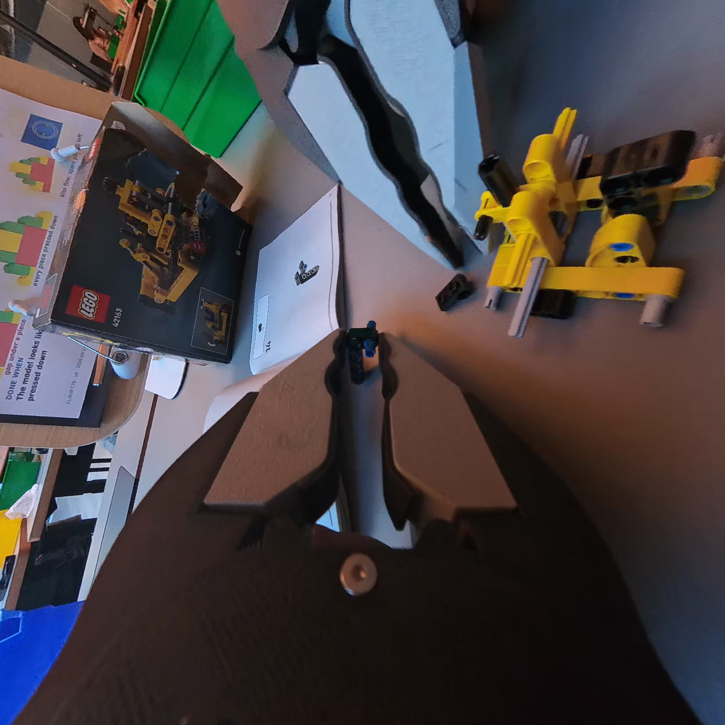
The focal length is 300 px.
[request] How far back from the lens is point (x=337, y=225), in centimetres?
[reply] Approximately 20.6 centimetres
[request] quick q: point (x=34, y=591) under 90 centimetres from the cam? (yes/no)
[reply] No
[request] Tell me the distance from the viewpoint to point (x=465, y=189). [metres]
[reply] Approximately 0.110 metres
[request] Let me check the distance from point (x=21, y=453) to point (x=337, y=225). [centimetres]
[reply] Approximately 203.8 centimetres
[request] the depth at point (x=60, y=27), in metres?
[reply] Approximately 3.983 metres
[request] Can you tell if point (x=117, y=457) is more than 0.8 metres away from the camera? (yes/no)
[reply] No
